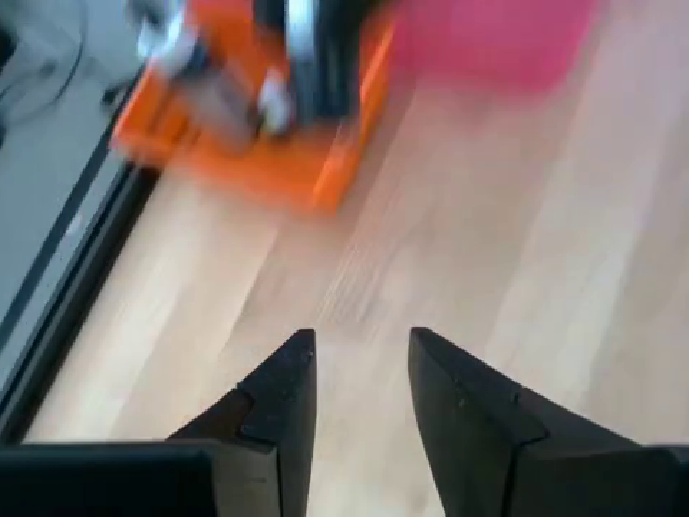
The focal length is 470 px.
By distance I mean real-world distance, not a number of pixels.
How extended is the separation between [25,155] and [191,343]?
5.992ft

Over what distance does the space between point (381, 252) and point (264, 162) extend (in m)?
0.104

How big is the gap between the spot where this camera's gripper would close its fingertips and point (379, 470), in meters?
0.155

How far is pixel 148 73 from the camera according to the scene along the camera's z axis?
292 mm

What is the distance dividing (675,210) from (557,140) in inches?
2.65

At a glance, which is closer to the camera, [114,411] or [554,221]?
[554,221]

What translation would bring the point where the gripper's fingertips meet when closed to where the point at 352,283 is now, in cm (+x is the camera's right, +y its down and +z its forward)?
(0.1, -0.6, 16.2)

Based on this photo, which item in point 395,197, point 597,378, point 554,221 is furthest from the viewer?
point 395,197

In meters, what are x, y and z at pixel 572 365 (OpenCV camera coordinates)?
(0.109, 0.051, 0.229)

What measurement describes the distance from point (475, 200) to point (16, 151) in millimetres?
1986

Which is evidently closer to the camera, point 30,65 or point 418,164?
point 418,164

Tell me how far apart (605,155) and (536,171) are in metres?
0.035

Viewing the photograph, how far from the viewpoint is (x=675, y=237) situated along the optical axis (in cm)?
23.4

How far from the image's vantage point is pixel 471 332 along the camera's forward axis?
24.6 cm

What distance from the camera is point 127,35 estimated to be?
1.700 meters

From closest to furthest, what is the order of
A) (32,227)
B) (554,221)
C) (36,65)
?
(554,221)
(32,227)
(36,65)

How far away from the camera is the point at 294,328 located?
0.896 ft

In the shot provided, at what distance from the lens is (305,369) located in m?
0.082

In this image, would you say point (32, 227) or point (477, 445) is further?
point (32, 227)

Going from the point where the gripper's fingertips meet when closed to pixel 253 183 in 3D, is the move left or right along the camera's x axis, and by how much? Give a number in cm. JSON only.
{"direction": "left", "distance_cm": 5.1}

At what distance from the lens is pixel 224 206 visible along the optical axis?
12.34 inches

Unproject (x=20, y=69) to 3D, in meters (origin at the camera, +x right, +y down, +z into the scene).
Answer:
(-1.344, -0.784, 1.839)

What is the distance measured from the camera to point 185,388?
0.917ft

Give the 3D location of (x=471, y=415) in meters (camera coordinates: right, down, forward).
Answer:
(0.019, 0.024, 0.072)

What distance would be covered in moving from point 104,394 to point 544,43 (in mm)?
331

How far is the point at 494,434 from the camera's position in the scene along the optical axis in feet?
0.215

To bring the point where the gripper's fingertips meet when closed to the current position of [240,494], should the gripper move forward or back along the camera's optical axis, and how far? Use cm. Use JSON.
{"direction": "back", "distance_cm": 6.6}
